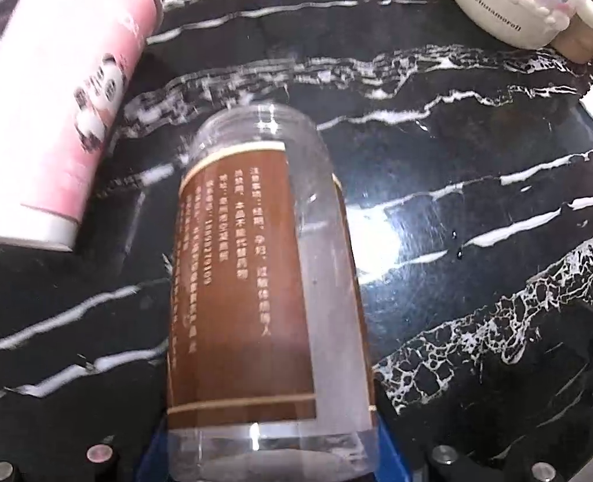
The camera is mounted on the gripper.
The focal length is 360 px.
(1) Let me know the depth of the surface at (x=293, y=449).
[1] 7.0 centimetres
[2] 10.0 centimetres
Solution: 1
(2) closest to cam between the surface at (x=225, y=421) and the surface at (x=443, y=23)?
[1] the surface at (x=443, y=23)
[2] the surface at (x=225, y=421)
Solution: 2
(3) What depth would a depth sensor at the camera report for the surface at (x=107, y=23)?
[1] 12.4 centimetres
[2] 7.2 centimetres
[3] 21.4 centimetres
[4] 36.9 centimetres
Solution: 1
(4) How far is the surface at (x=488, y=242) from me, looking through this camera?
[1] 82.7 centimetres
[2] 17.8 centimetres
[3] 38.3 centimetres
[4] 178.2 centimetres
Solution: 2
